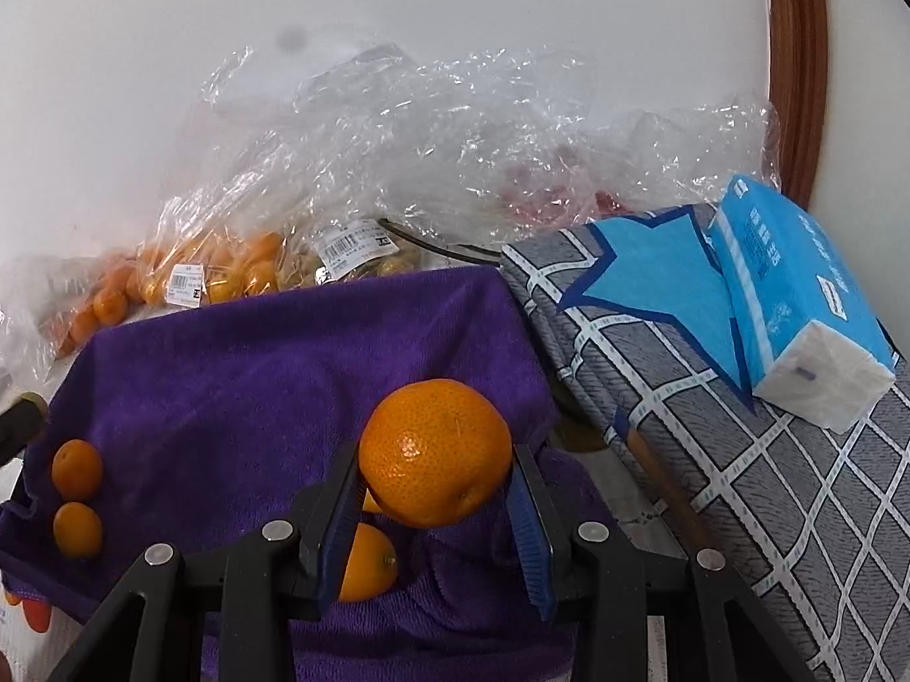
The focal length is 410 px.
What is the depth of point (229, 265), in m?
0.294
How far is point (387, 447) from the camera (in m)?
0.101
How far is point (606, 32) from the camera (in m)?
0.264
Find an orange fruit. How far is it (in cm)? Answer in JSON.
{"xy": [370, 562], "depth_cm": 12.5}
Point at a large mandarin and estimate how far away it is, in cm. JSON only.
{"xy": [436, 452], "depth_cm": 9.6}
